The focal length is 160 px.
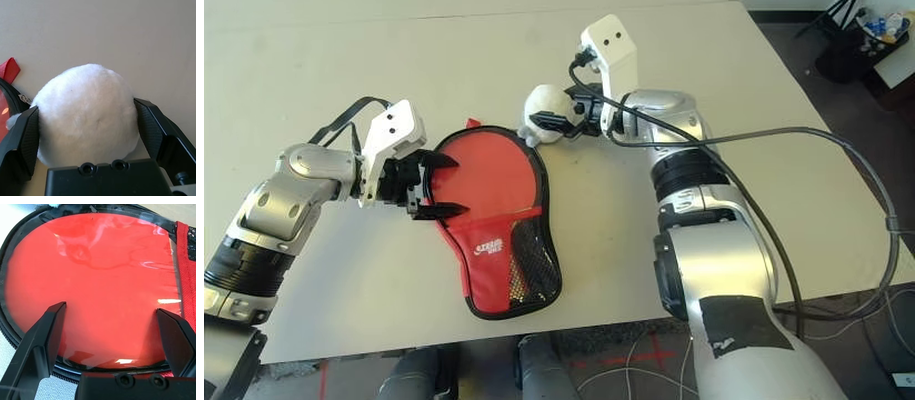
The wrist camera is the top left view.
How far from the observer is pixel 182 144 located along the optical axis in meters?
0.082

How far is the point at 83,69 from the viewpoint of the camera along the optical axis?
132mm

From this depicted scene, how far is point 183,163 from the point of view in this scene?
80 mm

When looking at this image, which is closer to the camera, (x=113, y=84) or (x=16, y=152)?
(x=16, y=152)

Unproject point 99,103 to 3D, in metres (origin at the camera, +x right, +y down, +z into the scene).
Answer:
(0.001, 0.004, 0.117)

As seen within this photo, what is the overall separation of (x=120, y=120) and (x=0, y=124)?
12.2 cm

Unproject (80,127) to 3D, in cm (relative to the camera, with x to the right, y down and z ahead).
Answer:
(-1.3, 2.1, 11.2)

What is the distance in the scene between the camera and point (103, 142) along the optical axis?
0.379ft

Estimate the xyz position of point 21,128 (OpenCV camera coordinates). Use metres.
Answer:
(-0.044, 0.018, 0.089)

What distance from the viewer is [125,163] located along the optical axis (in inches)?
2.62

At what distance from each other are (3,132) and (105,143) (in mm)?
108

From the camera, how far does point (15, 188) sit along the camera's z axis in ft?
0.265

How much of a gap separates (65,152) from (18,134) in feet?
0.129

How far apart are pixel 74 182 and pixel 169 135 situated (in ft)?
0.173

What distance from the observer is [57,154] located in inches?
4.50

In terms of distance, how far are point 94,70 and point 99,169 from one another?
84 millimetres

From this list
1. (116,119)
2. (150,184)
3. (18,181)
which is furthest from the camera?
(116,119)

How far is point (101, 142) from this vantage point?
0.377ft

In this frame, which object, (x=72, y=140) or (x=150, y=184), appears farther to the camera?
(x=72, y=140)

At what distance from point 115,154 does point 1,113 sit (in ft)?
0.403

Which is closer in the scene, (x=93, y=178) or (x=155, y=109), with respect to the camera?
(x=93, y=178)

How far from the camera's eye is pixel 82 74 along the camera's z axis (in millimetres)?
128

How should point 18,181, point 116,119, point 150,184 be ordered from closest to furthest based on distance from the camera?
point 150,184 < point 18,181 < point 116,119
